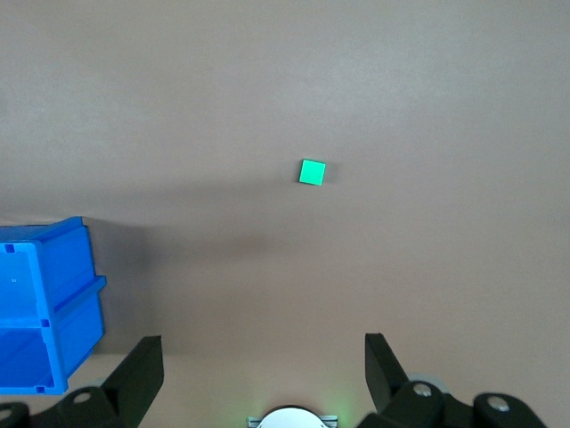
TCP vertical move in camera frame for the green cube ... Up
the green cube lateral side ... Right
